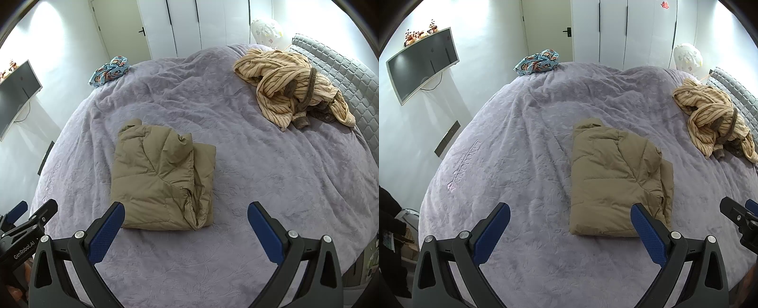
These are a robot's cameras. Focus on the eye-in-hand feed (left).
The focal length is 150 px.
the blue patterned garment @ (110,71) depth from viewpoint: 94.6cm
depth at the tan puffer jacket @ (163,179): 33.7cm
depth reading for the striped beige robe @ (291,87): 43.3cm
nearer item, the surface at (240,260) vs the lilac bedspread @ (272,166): the surface at (240,260)
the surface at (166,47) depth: 162.7cm
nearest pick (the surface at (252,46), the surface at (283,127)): the surface at (283,127)
